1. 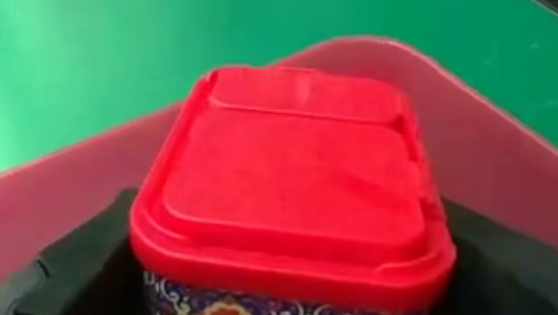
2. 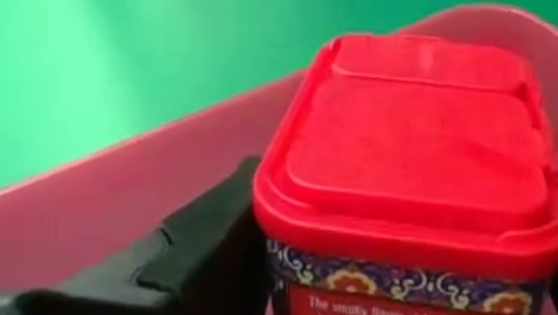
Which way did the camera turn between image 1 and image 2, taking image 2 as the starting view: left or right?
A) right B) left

A) right

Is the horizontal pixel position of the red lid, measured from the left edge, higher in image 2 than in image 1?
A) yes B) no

A) yes

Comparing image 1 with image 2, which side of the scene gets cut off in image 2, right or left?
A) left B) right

B) right

